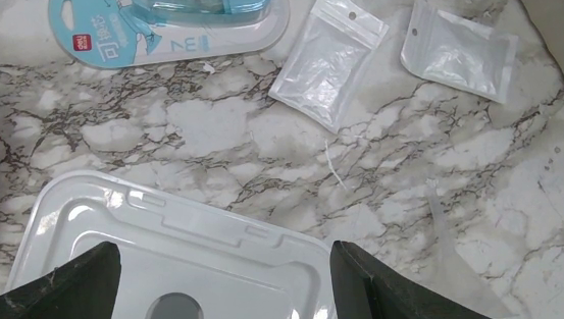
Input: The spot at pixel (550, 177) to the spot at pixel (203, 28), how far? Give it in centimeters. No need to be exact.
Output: The distance separating the spot at pixel (550, 177) and the spot at pixel (203, 28) is roughly 31 cm.
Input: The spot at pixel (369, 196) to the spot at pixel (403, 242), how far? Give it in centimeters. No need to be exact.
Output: The distance separating the spot at pixel (369, 196) and the spot at pixel (403, 242) is roughly 4 cm.
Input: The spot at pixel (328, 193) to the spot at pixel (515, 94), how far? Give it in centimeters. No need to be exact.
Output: The distance separating the spot at pixel (328, 193) and the spot at pixel (515, 94) is roughly 18 cm.
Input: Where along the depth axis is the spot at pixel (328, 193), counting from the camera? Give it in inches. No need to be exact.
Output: Seen from the camera, the spot at pixel (328, 193) lies at a depth of 13 in.
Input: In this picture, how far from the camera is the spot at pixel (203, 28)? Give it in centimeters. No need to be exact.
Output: The depth of the spot at pixel (203, 28) is 32 cm.
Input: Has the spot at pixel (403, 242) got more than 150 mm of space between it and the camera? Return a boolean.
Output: True
